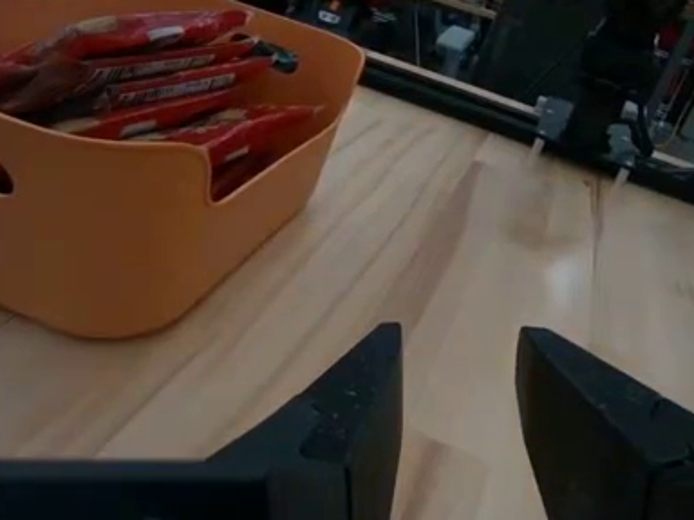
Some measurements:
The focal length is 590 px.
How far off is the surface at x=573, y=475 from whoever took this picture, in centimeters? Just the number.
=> 7.7
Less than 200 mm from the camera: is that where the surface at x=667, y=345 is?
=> no
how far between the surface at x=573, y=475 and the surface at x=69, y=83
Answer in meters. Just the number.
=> 0.313
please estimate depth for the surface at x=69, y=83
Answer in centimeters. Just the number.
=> 31.1
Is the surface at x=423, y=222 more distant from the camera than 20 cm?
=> yes
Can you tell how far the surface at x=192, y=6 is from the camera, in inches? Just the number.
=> 18.3
